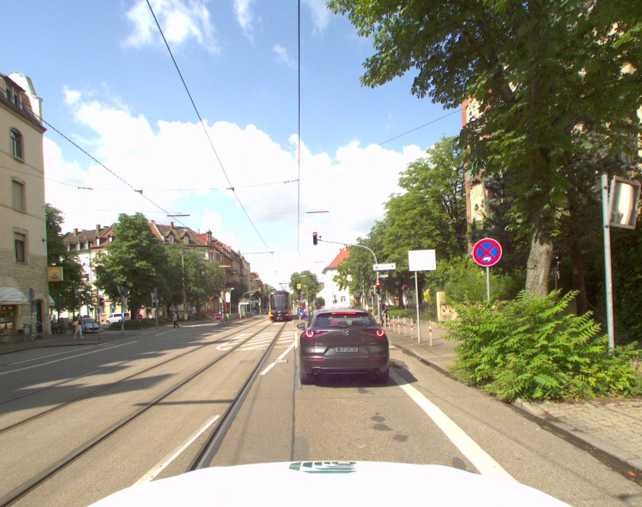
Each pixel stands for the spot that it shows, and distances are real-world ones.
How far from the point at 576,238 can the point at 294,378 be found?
326 inches

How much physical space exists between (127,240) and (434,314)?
1471 inches

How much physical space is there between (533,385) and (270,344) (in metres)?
12.2

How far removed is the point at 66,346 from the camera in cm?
2300

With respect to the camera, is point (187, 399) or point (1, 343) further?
point (1, 343)

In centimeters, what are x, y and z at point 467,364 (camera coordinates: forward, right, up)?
(758, 275, -208)

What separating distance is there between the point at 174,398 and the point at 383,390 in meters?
3.71

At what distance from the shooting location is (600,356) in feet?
21.9

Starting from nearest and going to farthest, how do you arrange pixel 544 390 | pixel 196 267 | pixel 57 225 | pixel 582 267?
pixel 544 390 < pixel 582 267 < pixel 57 225 < pixel 196 267

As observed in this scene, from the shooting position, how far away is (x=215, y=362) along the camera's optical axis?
39.2 feet

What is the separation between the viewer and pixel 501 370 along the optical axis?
704 cm

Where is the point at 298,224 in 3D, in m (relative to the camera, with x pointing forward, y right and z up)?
(20.13, -1.08, 1.29)

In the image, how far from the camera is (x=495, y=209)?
12.8 meters

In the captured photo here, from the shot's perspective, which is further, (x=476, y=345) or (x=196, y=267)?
(x=196, y=267)

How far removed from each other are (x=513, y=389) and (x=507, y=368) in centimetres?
79

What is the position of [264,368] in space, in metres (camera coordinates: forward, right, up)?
(10.23, -1.46, -2.91)

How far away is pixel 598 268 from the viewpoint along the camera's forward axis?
32.9ft

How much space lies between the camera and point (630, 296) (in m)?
9.11

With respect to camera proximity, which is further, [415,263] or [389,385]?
[415,263]

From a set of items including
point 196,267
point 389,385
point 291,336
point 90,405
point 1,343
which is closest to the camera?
point 90,405

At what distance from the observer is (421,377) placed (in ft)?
28.7

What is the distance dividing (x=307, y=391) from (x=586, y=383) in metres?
4.53

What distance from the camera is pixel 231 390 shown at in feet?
24.7
